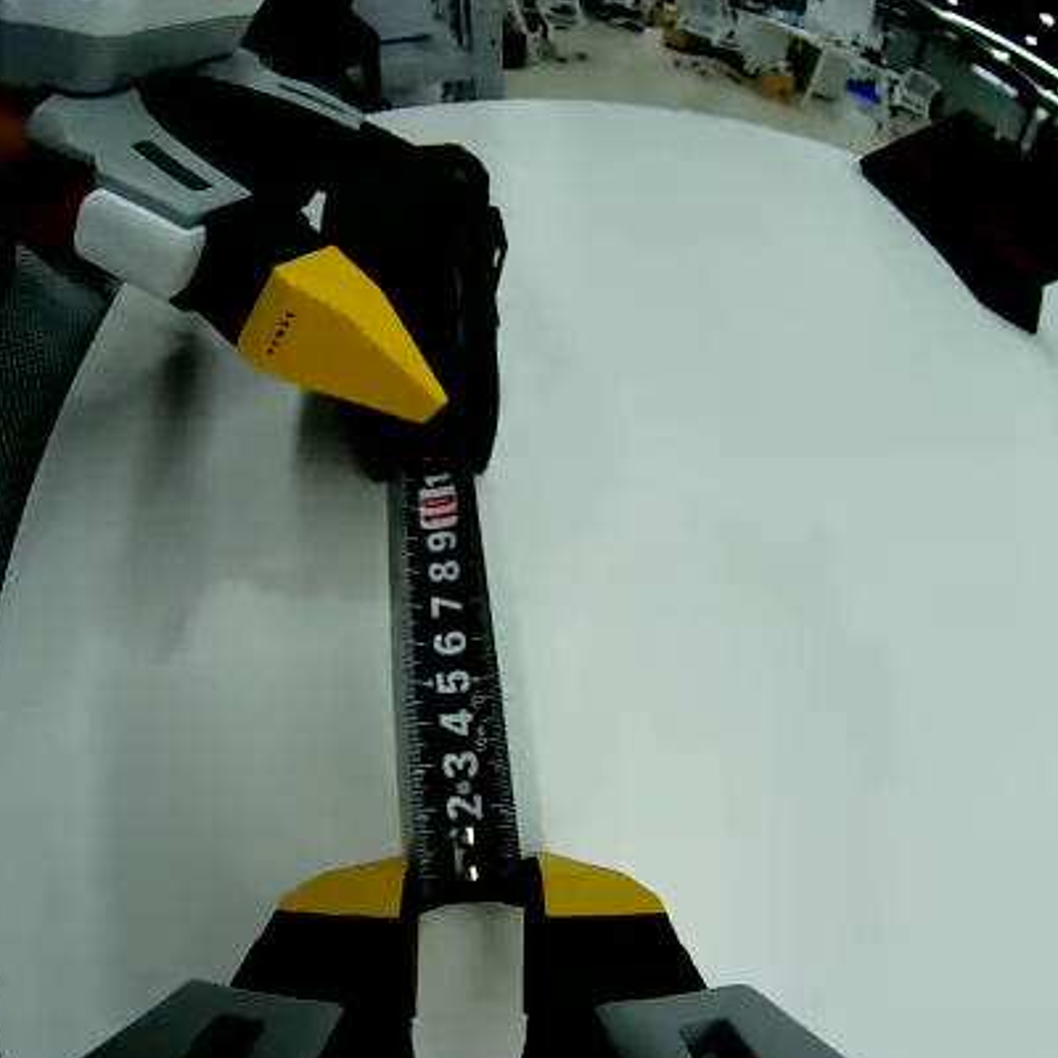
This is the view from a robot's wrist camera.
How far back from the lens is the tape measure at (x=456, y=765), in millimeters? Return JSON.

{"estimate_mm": 114}

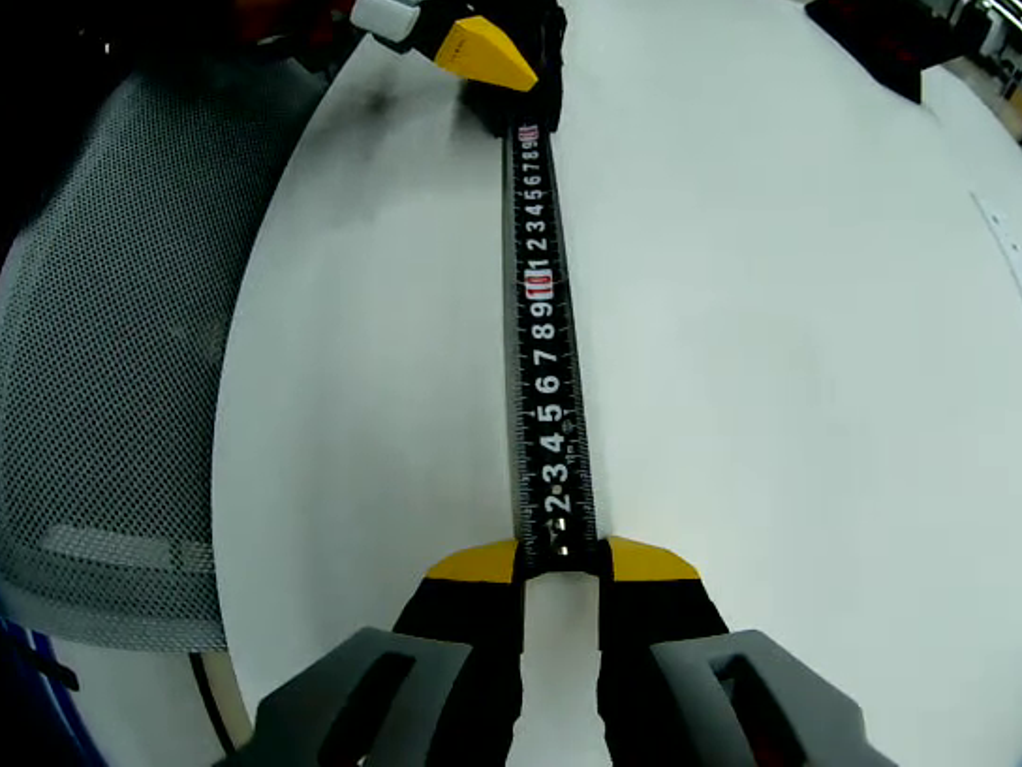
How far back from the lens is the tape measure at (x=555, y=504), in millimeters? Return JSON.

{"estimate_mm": 111}

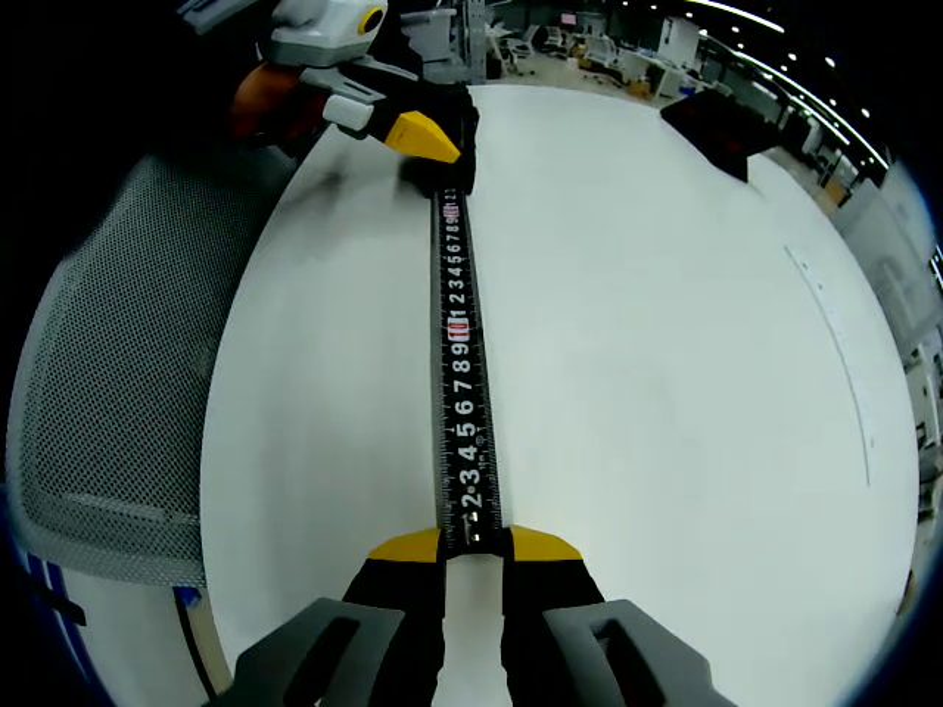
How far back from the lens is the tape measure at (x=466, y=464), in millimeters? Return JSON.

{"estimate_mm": 119}

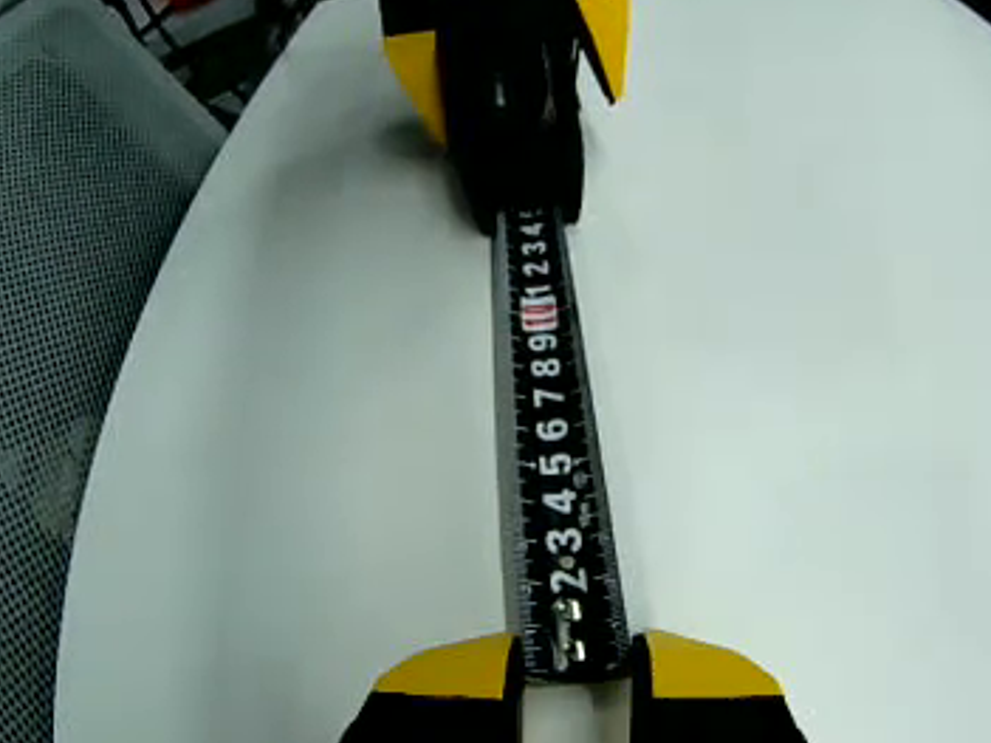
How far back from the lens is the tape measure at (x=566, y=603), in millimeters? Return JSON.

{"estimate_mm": 122}

